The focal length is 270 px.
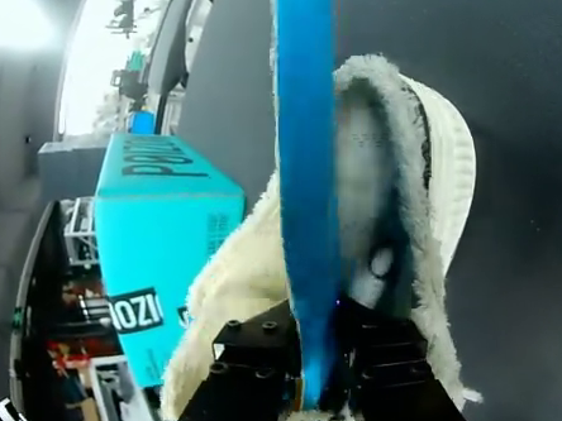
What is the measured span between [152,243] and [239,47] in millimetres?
266

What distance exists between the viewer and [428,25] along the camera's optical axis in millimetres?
109

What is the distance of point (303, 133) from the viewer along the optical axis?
7.1 cm

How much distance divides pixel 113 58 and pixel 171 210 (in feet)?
15.489

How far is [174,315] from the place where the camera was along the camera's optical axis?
0.278m

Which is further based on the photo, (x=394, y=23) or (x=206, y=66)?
(x=206, y=66)

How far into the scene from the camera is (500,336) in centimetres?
8.7

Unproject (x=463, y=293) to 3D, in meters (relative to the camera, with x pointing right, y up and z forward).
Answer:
(0.090, -0.043, 0.106)

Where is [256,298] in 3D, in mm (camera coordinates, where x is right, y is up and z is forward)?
(-12, -41, 121)

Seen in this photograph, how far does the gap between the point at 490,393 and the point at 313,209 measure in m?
0.142

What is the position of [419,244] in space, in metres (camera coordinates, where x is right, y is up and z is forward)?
(0.052, -0.013, 0.092)

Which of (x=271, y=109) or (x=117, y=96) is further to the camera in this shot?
(x=117, y=96)

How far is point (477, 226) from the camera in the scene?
0.331 feet

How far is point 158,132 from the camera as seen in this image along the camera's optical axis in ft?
3.786

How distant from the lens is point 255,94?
0.881ft

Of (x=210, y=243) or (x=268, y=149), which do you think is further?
(x=210, y=243)

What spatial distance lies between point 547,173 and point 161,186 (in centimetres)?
28.6

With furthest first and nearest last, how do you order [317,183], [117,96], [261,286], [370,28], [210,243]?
[117,96]
[210,243]
[370,28]
[261,286]
[317,183]

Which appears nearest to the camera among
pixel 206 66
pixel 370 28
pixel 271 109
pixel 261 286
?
pixel 261 286

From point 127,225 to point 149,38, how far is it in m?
4.542

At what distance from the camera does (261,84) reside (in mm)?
257

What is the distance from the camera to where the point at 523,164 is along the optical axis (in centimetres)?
8.0

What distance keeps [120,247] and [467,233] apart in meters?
0.267
